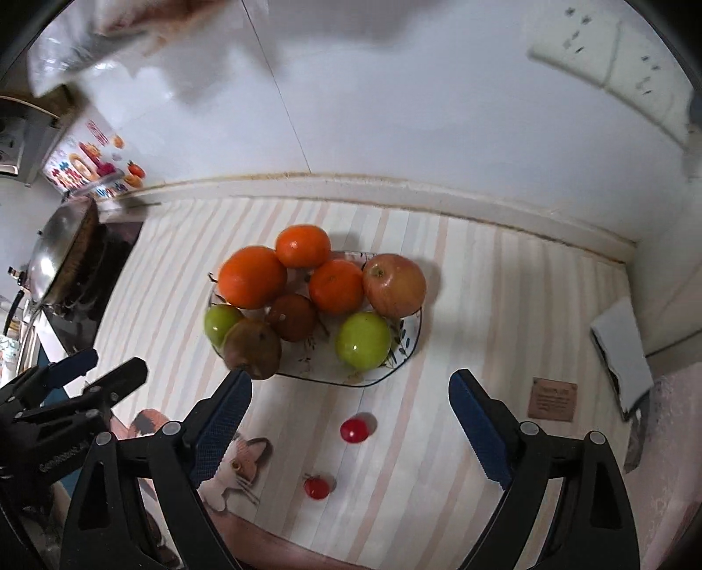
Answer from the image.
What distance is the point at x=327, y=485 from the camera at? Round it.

The camera is 0.24 meters from the point at x=327, y=485.

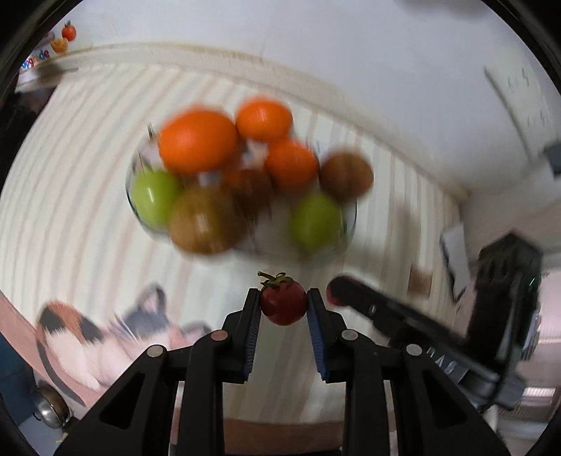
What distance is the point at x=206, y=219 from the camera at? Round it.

The camera is 0.15 meters from the point at x=206, y=219.

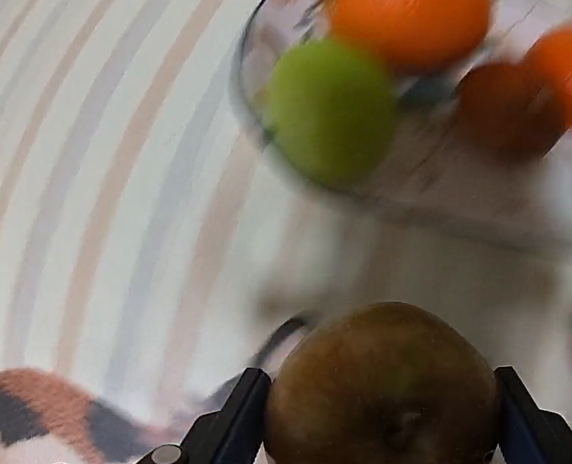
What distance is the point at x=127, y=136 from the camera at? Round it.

The camera is 0.21 meters from the point at x=127, y=136.

